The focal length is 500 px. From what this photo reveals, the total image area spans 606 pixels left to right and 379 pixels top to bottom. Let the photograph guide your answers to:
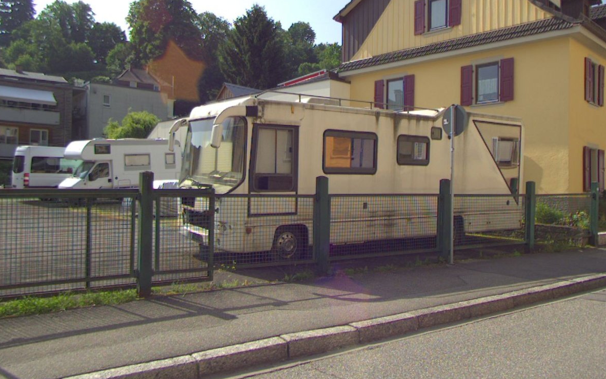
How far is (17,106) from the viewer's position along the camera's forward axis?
42821mm

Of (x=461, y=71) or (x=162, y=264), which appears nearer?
(x=162, y=264)

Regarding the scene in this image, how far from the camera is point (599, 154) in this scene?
1748 centimetres

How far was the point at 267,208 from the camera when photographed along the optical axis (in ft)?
29.5

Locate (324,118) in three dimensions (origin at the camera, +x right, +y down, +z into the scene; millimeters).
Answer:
(406, -1302, 9628)

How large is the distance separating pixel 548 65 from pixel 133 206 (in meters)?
13.6

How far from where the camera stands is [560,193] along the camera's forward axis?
601 inches

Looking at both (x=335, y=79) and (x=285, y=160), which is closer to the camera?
(x=285, y=160)

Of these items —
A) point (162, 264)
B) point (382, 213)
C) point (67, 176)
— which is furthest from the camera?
point (67, 176)

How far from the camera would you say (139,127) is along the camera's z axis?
42522mm

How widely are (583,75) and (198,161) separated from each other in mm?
12872

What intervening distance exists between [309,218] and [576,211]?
10632 millimetres

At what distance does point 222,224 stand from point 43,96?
43.2 m

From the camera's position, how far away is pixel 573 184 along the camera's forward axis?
1575cm

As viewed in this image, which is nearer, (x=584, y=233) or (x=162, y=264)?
(x=162, y=264)

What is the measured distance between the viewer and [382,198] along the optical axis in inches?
418

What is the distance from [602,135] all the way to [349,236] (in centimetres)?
1247

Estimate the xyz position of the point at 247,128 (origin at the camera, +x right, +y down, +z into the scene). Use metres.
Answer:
(-0.98, -1.01, 8.75)

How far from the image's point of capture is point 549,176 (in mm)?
15442

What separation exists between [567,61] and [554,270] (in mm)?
8771

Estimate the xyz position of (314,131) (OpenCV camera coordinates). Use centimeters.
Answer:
(21, -106, 950)

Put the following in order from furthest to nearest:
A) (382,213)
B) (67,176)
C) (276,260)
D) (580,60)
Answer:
(67,176) → (580,60) → (382,213) → (276,260)

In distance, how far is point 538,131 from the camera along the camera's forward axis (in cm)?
1562
